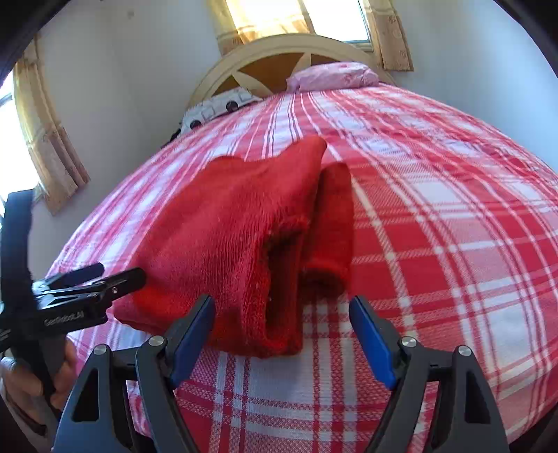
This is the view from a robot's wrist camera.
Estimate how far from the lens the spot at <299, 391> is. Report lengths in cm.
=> The spot at <299, 391> appears at a camera distance of 10.4 centimetres.
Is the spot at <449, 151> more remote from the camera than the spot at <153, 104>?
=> no
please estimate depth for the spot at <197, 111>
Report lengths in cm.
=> Relative to the camera, the spot at <197, 111> sits at a depth of 120.3 centimetres.
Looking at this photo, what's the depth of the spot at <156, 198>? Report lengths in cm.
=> In this image, the depth of the spot at <156, 198> is roughly 41.9 centimetres.
